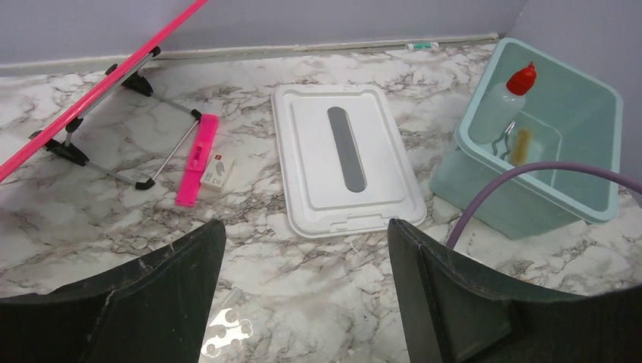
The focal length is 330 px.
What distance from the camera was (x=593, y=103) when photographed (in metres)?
0.544

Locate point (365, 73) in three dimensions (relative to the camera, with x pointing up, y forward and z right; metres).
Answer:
(0.225, 0.658, 0.083)

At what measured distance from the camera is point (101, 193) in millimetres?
443

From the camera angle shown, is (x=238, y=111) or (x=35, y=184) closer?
(x=35, y=184)

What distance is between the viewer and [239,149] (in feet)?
1.693

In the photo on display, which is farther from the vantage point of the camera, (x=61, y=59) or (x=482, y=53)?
(x=482, y=53)

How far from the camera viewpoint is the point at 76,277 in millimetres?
387

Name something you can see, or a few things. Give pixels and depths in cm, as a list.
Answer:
- small white block (217,173): 47.2 cm
- tan-bristled brush (522,145): 61.4 cm

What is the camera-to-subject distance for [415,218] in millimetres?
493

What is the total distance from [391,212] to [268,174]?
0.196 metres

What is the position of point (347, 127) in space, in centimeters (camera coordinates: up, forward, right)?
(9.9, 55.8, 4.0)

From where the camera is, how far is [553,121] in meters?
0.602

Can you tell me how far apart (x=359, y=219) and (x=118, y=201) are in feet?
1.098

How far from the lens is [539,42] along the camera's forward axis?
0.775 meters

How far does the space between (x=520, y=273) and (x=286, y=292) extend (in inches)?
14.00

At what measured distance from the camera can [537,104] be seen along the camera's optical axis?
1.956 ft
